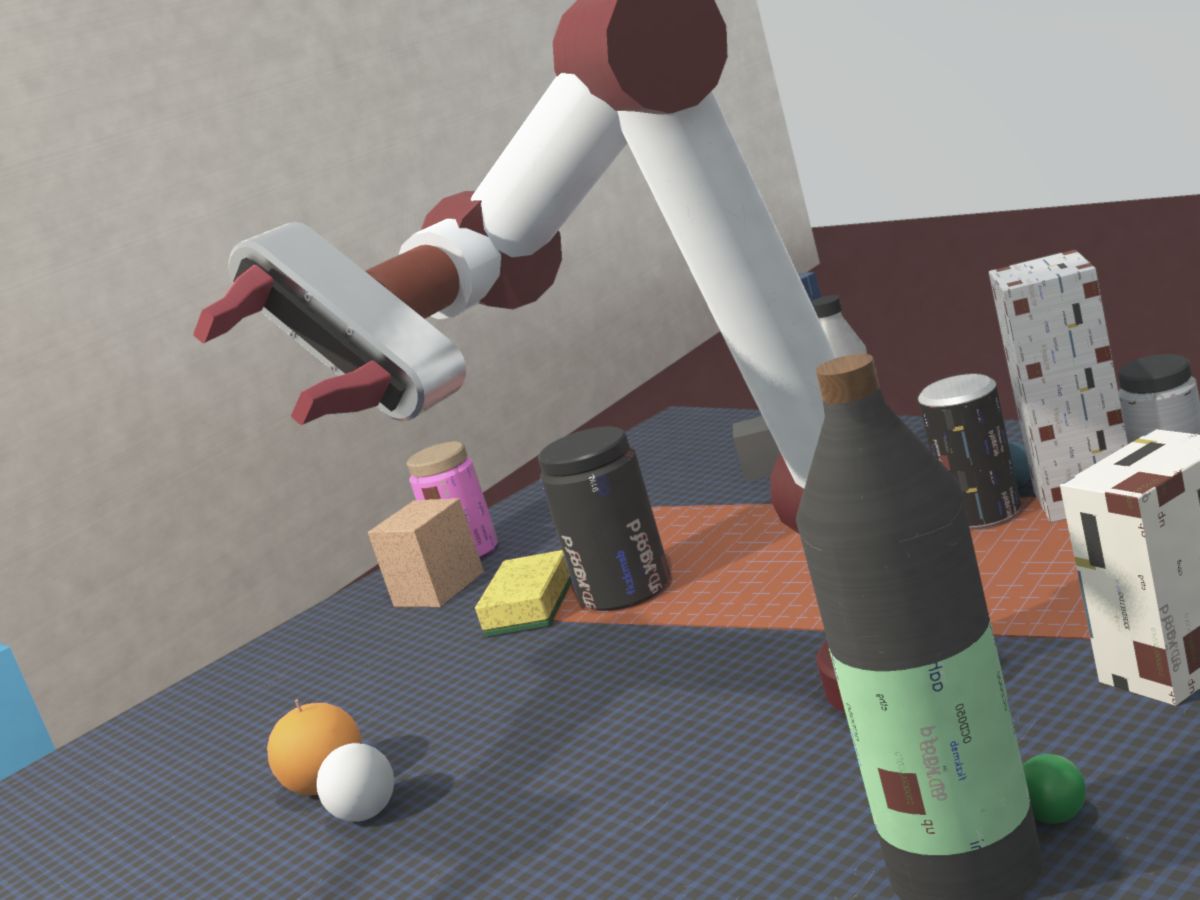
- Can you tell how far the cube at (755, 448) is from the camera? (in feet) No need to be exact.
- 5 ft.
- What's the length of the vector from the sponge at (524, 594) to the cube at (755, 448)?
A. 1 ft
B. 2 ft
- A
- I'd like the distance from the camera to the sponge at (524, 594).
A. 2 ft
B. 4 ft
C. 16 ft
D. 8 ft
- B
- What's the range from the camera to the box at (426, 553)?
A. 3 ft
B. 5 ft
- B
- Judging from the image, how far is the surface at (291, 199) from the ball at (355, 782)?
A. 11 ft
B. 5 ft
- A
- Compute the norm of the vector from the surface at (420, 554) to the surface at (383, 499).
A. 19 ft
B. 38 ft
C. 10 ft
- C
